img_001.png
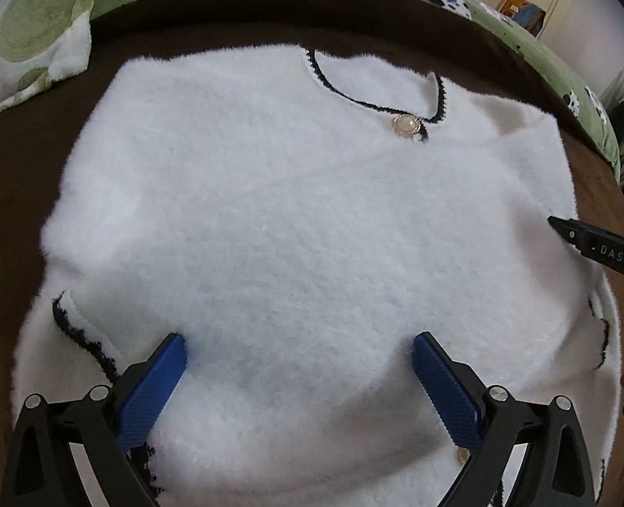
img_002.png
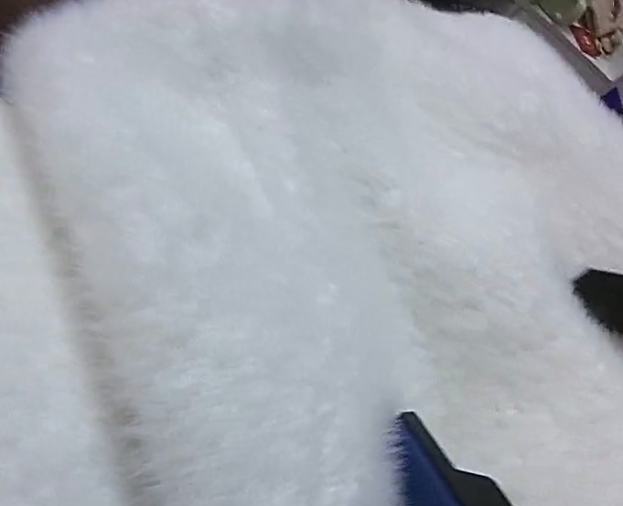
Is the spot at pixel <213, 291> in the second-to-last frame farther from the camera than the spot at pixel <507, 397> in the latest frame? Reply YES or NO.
NO

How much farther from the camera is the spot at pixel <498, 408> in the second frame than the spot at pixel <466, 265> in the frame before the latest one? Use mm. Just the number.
27

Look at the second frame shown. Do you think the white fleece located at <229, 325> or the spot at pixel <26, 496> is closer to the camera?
spot at pixel <26, 496>

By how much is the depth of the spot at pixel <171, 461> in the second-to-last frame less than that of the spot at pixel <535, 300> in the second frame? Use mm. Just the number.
100

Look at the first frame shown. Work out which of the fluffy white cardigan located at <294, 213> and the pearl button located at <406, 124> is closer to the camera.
fluffy white cardigan

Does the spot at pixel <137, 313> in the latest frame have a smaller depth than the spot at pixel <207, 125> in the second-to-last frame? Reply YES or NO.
YES

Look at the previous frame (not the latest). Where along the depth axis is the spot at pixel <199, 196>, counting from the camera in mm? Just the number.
129

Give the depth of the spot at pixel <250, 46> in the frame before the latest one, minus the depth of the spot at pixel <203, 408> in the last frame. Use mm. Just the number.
135

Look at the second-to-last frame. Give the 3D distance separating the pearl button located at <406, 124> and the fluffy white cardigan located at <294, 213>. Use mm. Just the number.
128

